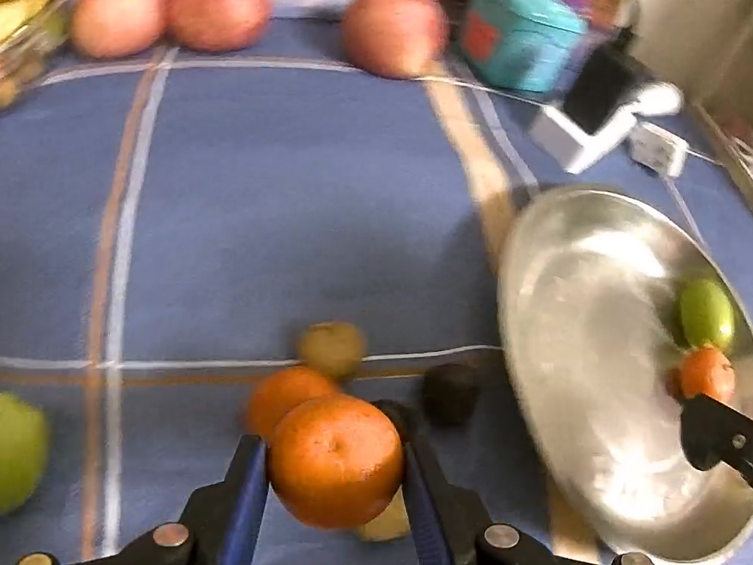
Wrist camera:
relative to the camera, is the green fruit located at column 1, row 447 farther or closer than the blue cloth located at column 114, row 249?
closer
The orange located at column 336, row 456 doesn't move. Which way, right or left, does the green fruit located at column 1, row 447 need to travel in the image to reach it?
right
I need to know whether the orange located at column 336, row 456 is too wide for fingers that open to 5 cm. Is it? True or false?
false
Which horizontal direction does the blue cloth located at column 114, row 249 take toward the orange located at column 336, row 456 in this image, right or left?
right
